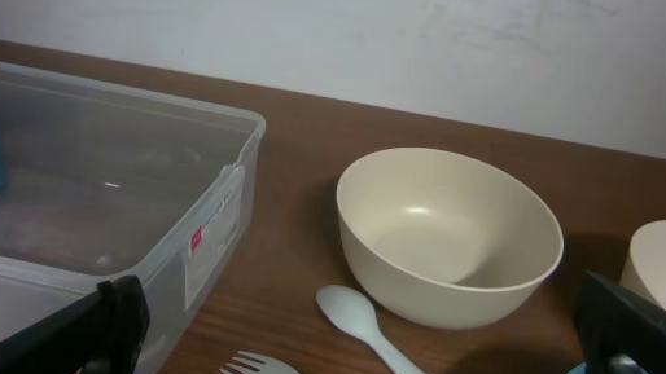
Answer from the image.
Q: What depth would a depth sensor at the camera report for the spoon? Roughly is fine.
A: approx. 0.29 metres
Q: What lateral and vertical jog brings the TCP onto the line toward the spoon? Roughly is fine.
A: 0.00 metres to the left, 0.15 metres down
Q: Give the along-axis distance from the fingertip plane to the container @ (125,198). Roughly is fine.
A: approx. 0.25 metres
Q: Tell me the along-axis distance from the gripper's tips to the cream bowl @ (452,241). Roughly is fine.
A: approx. 0.24 metres
